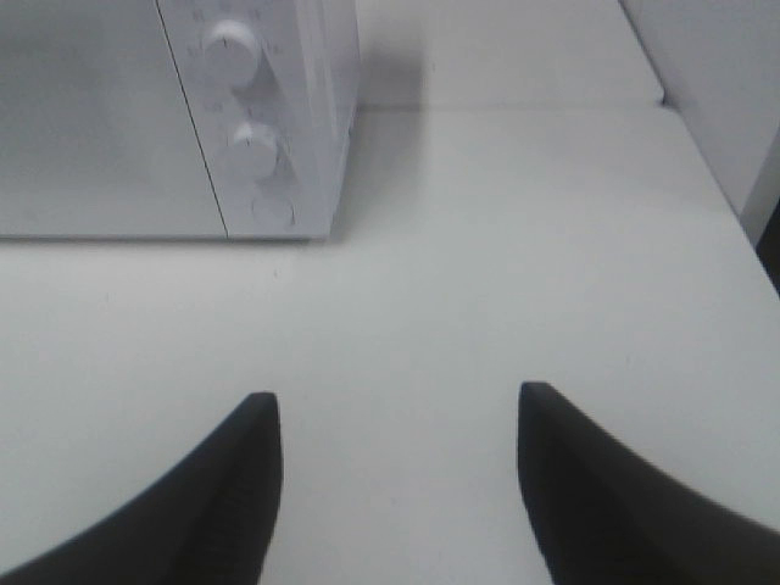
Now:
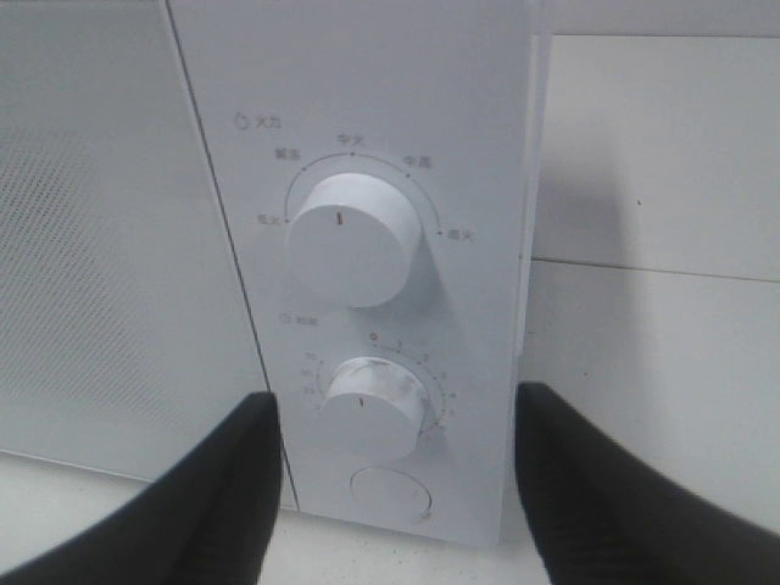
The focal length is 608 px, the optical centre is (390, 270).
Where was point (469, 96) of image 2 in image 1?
out of view
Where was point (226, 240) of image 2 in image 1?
[172, 67]
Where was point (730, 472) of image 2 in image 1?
[460, 200]
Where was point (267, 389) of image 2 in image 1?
[200, 153]
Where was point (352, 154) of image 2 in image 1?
[226, 17]
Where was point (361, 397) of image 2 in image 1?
[247, 139]
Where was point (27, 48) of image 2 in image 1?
out of view
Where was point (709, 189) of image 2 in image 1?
[482, 57]
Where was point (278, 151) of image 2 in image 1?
[193, 19]
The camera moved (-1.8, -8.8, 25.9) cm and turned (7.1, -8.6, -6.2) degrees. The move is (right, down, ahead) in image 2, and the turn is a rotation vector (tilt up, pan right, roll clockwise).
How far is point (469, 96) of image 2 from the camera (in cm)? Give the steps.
In image 1: out of view, so can't triangulate
Depth ≈ 15.1 cm
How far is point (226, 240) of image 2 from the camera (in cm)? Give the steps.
In image 1: (172, 67)
Lens distortion: small
With the camera's turn undone = (172, 67) rotated by (-7.1, 8.6, 6.2) degrees = (293, 138)
Shift in y = 138 − 240 = -102 px
Pixels from centre = 138 − 270 = -132 px
Depth = (focal length × move down − pixels from centre × move ahead) ÷ shift = (608 × (-8.8) − (-132) × 25.9) ÷ (-102) = (-5350.4 − (-3418.8)) ÷ (-102) = -1931.6 ÷ (-102) = 18.9 cm
